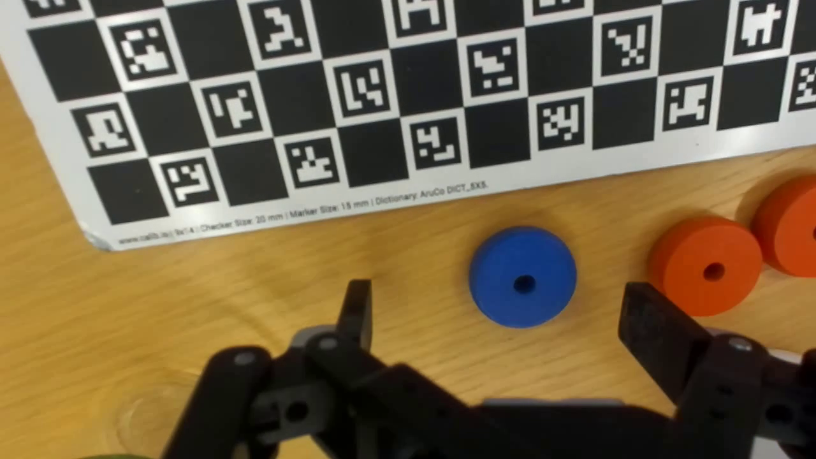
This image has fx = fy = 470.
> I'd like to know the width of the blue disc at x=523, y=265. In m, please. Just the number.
0.037
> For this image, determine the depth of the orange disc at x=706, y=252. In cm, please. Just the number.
16.2
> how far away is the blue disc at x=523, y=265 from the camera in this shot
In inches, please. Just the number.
6.4
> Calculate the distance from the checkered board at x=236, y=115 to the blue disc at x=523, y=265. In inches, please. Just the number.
4.1
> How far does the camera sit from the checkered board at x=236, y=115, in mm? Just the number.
142
